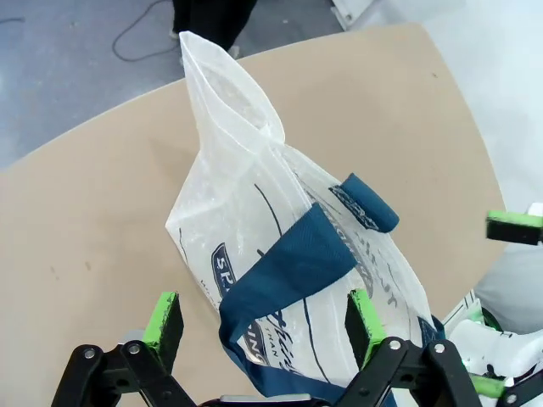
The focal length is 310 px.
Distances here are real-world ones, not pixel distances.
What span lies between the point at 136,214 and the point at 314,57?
15.44 inches

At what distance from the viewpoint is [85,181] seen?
37.5 cm

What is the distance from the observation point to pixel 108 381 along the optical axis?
84 mm

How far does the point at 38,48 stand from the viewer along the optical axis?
1.14 metres

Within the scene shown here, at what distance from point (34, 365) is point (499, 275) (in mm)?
1849

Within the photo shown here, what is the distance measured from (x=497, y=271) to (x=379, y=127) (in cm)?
135.3

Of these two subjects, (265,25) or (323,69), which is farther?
(265,25)

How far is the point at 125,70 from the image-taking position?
1.27 metres

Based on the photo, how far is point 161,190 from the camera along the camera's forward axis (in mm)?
406

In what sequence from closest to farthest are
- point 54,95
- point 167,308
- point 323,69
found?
point 167,308 → point 323,69 → point 54,95

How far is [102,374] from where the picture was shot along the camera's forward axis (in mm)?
82

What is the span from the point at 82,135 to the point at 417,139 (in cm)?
57.7

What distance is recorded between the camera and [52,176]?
0.36 metres

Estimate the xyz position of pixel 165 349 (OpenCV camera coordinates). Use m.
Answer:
(-0.040, 0.054, 0.103)

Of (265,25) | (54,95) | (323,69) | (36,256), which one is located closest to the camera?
(36,256)

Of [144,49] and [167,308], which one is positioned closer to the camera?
[167,308]

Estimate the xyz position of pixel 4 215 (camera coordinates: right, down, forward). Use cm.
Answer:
(-39.6, 1.2, 33.2)

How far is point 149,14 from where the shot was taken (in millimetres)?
1315

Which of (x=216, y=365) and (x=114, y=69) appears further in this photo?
(x=114, y=69)

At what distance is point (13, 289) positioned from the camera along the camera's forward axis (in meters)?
0.33

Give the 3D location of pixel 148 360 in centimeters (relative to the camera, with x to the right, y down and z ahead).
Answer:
(-4.0, 5.0, 8.5)

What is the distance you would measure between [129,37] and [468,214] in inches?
63.49

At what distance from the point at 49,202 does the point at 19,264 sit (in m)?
0.11
